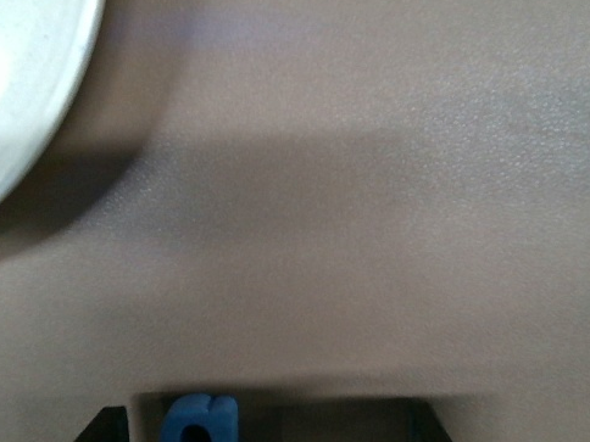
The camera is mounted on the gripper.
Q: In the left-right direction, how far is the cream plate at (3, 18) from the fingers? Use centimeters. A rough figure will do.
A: 7 left
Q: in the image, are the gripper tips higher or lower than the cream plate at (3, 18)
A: lower
